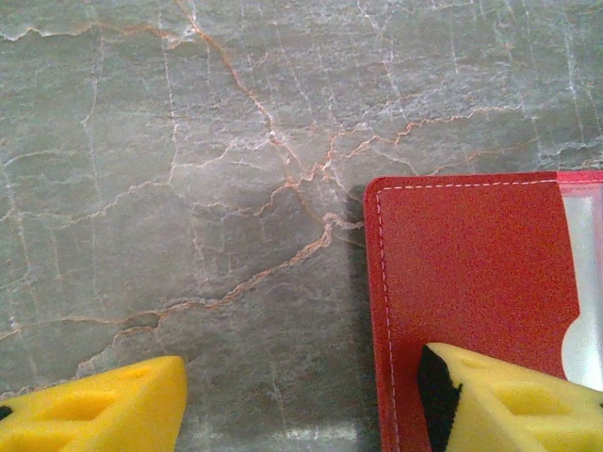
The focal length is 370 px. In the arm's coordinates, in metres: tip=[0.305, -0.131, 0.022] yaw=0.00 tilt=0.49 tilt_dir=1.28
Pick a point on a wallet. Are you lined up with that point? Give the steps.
Wallet: pixel (484, 261)
Where the gripper would land: (295, 349)
Offset right in the image ~ 0.052 m
Offset up in the image ~ 0.024 m
Image right, in the arm's axes = (cos(yaw), sin(yaw)) = (cos(0.00), sin(0.00)) = (1.000, 0.000)
Image up, in the arm's axes = (-sin(yaw), cos(yaw)) = (0.000, 1.000)
Move = offset right * image right + offset up * image up = 0.052 * (1.000, 0.000) + 0.024 * (0.000, 1.000) = (0.052, 0.024) m
Target = tip + move = (0.305, -0.131) + (0.052, 0.024) = (0.357, -0.107) m
Length of the move = sqrt(0.052**2 + 0.024**2) = 0.057 m
Lined up (within 0.02 m)? 0.057 >= 0.02, so no
